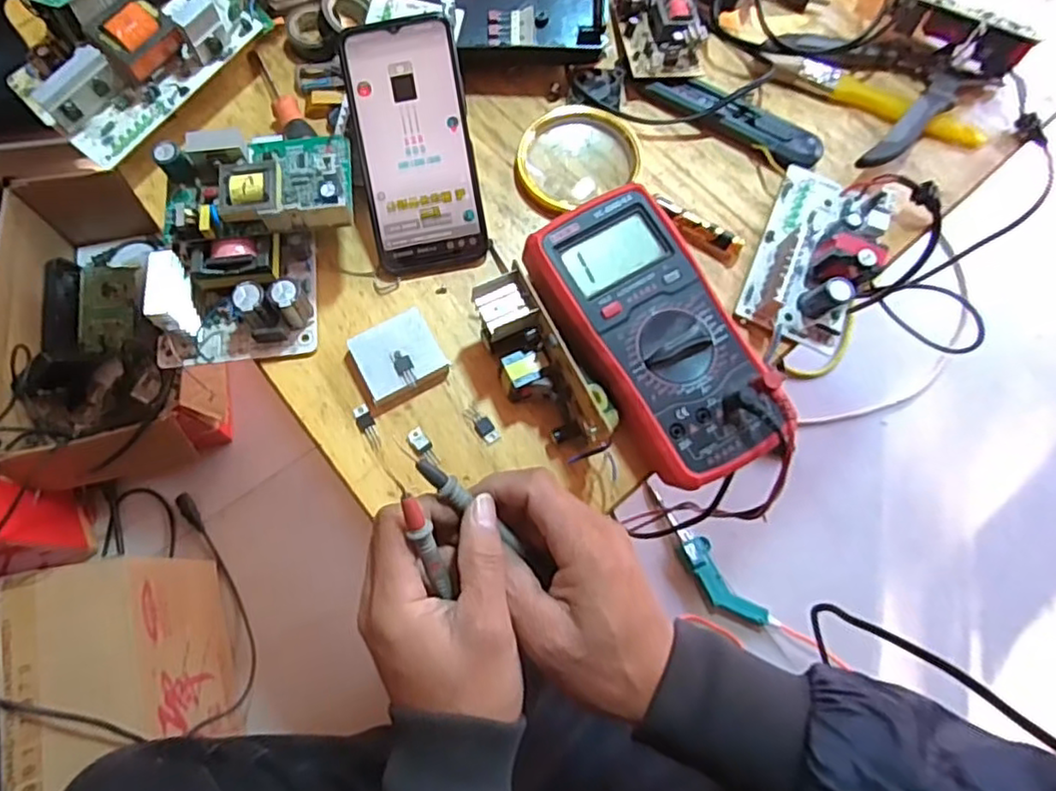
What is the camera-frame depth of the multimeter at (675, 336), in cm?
40.7
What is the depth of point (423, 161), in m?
0.45
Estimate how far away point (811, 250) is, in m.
0.42
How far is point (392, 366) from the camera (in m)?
0.43
